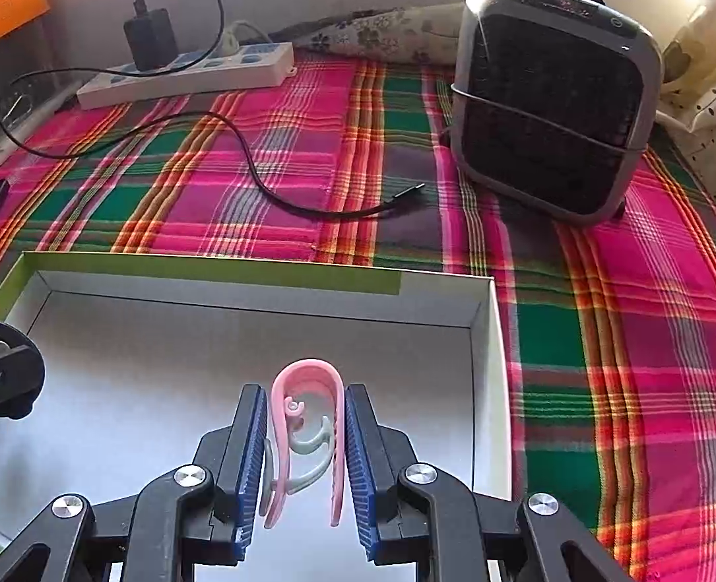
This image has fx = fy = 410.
- In this image, which is closer: the surface at (99, 448) or the surface at (608, 369)?
- the surface at (99, 448)
- Guess how far the surface at (524, 18) is from the lens. Answer in mm. No need to be exact. Write numbers in words.
- one hundred fifty-seven millimetres
- For the log: distance between the surface at (507, 16) and the surface at (32, 28)? Answer in mm. No need to be exact. Write numbers in words.
- six hundred four millimetres
- I need to know: is the surface at (32, 28) nearer the camera than the surface at (57, 472) is? Reply YES or NO.
- NO
- How far off is the surface at (425, 51) from whoever took this picture? Answer in mm. No need to be exact. Write numbers in words.
- three hundred sixty-seven millimetres
- The surface at (507, 16) is less than 300 millimetres from camera, true? Reply YES or NO.
- YES
- Measure the straight-line distance from the surface at (99, 448) to the surface at (524, 18). Answer in mm. No need to be exact. Write numbers in words.
- two hundred eighty-five millimetres
